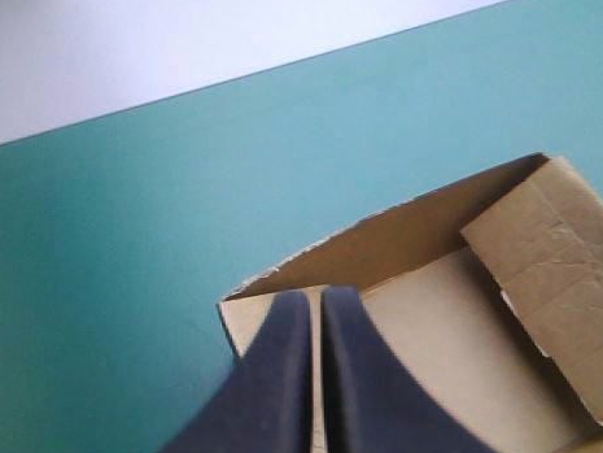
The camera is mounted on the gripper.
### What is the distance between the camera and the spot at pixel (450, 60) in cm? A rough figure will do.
70cm.

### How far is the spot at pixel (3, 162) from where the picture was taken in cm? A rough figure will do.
63cm.

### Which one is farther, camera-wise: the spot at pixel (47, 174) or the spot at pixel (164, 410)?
The spot at pixel (47, 174).

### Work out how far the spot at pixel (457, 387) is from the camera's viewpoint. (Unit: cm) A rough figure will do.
52cm.

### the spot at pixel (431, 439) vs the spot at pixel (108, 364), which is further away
The spot at pixel (108, 364).

